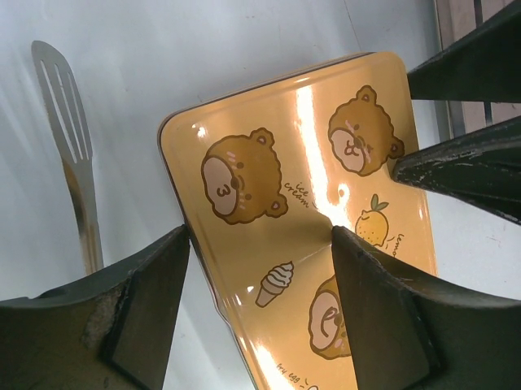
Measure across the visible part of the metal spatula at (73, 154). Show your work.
Real size ≈ 1.6 cm
Edges: (61, 157), (91, 150)
Size in the image = √((91 − 61)² + (157 − 150)²) = 31 px
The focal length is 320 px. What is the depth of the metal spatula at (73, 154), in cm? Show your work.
Distance = focal length × real size ÷ size in the image = 320 × 1.6 ÷ 31 = 16.5 cm
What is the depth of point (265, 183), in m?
0.14
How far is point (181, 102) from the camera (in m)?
0.18
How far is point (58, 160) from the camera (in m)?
0.17
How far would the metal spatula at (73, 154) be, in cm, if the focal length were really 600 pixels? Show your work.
Distance = focal length × real size ÷ size in the image = 600 × 1.6 ÷ 31 = 31.0 cm
